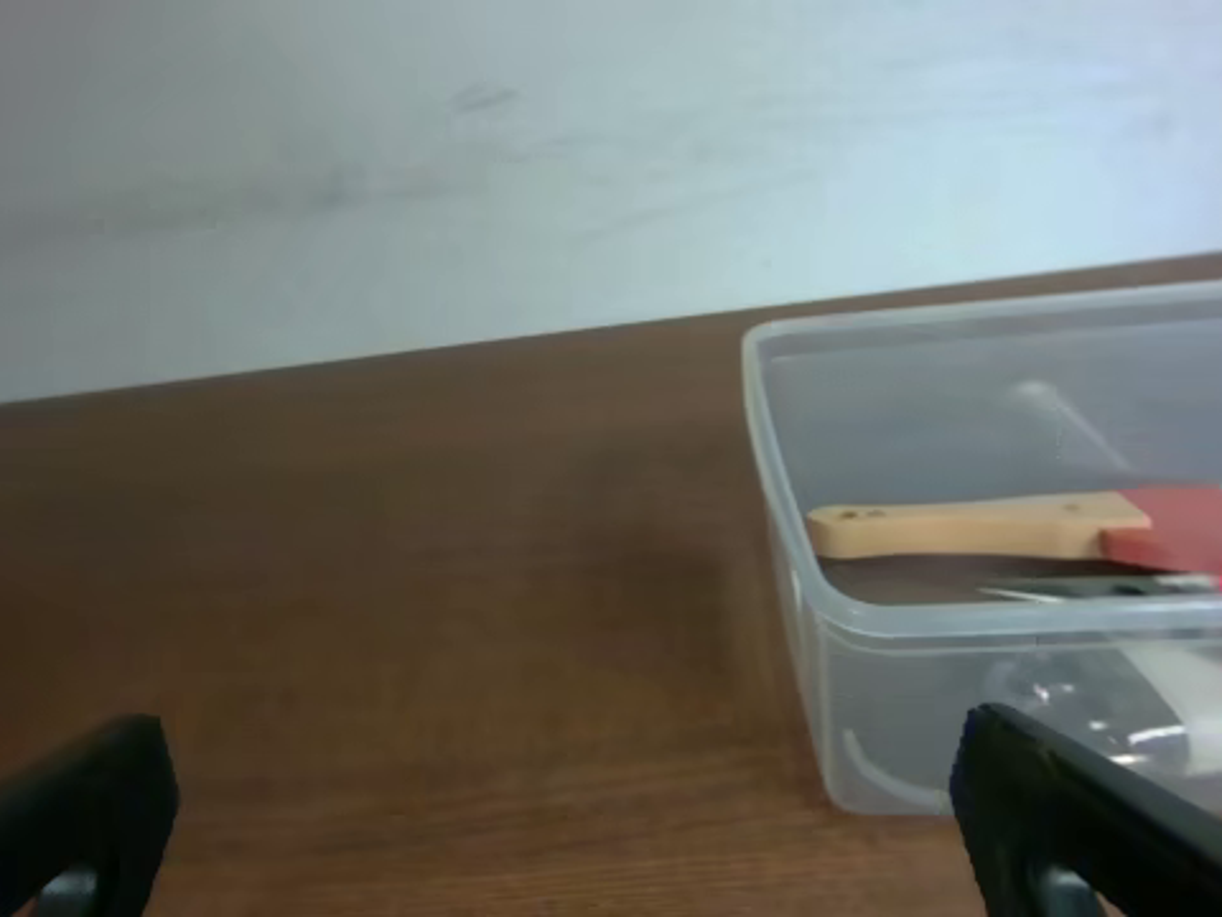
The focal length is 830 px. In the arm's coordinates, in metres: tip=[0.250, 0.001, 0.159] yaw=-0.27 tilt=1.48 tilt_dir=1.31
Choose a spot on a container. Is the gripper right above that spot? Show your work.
Container: pixel (1078, 546)
Going straight down, the gripper lands: below the image
Offset right in the image: about 0.189 m
Offset up in the image: about 0.200 m
Image right, in the arm's axes = (cos(yaw), sin(yaw)) = (cos(-0.27), sin(-0.27)) = (0.964, -0.267)
Image up, in the arm's axes = (-sin(yaw), cos(yaw)) = (0.267, 0.964)
Move = offset right * image right + offset up * image up = 0.189 * (0.964, -0.267) + 0.200 * (0.267, 0.964) = (0.236, 0.142) m
Goal = tip + move = (0.250, 0.001) + (0.236, 0.142) = (0.486, 0.143) m
Distance to move = sqrt(0.236^2 + 0.142^2) = 0.275 m
Lined up (within 0.02 m)? 0.275 >= 0.02, so no
